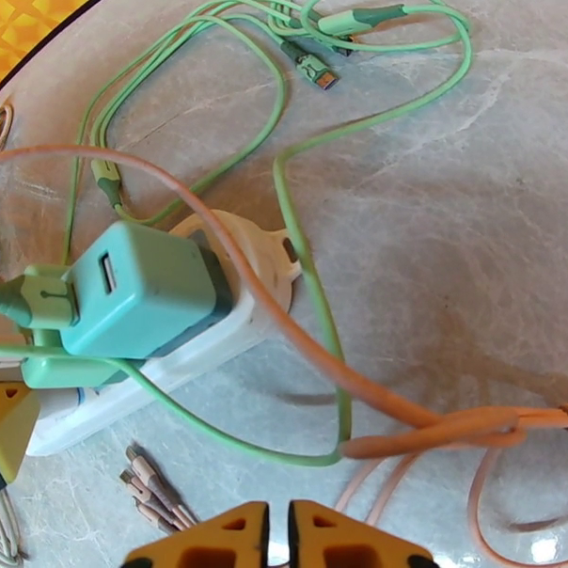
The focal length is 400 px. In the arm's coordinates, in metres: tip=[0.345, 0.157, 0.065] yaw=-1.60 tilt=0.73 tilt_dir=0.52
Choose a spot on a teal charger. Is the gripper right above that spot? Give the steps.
Teal charger: at (141, 292)
Going straight down, the gripper lands at: (346, 452)
Offset right in the picture ≈ -0.032 m
Offset up in the picture ≈ 0.052 m
Picture right, in the arm's axes = (cos(yaw), sin(yaw)) = (cos(-1.60), sin(-1.60)) = (-0.029, -1.000)
Picture up, in the arm's axes = (-sin(yaw), cos(yaw)) = (1.000, -0.029)
Move = offset right * picture right + offset up * picture up = -0.032 * (-0.029, -1.000) + 0.052 * (1.000, -0.029) = (0.053, 0.030) m
New position = tip + move = (0.345, 0.157) + (0.053, 0.030) = (0.398, 0.187) m
Length of the move = sqrt(0.053^2 + 0.030^2) = 0.061 m
Lined up (within 0.02 m)? 0.061 >= 0.02, so no
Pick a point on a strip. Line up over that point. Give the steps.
Strip: at (260, 254)
Going straight down, the gripper lands at: (346, 452)
Offset right in the picture ≈ -0.023 m
Offset up in the picture ≈ 0.071 m
Picture right, in the arm's axes = (cos(yaw), sin(yaw)) = (cos(-1.60), sin(-1.60)) = (-0.029, -1.000)
Picture up, in the arm's axes = (-sin(yaw), cos(yaw)) = (1.000, -0.029)
Move = offset right * picture right + offset up * picture up = -0.023 * (-0.029, -1.000) + 0.071 * (1.000, -0.029) = (0.072, 0.021) m
New position = tip + move = (0.345, 0.157) + (0.072, 0.021) = (0.417, 0.178) m
Length of the move = sqrt(0.072^2 + 0.021^2) = 0.075 m
Already lined up (within 0.02 m)? 0.075 >= 0.02, so no
